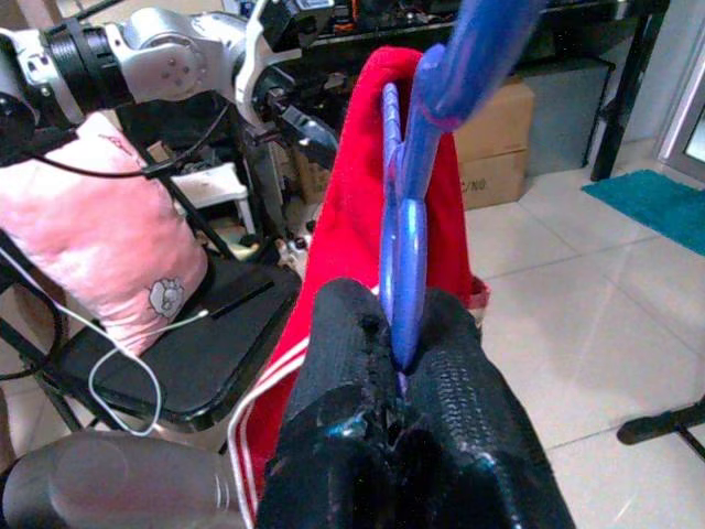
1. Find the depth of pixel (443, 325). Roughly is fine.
7 cm
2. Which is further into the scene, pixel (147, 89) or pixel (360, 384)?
pixel (147, 89)
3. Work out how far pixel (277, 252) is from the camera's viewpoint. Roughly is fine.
138 cm
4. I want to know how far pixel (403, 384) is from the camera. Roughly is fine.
7 cm
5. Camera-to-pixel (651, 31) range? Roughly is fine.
143 cm
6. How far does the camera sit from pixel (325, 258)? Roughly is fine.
16 cm
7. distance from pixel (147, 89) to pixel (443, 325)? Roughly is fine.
32 cm
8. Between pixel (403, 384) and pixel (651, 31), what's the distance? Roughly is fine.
185 cm
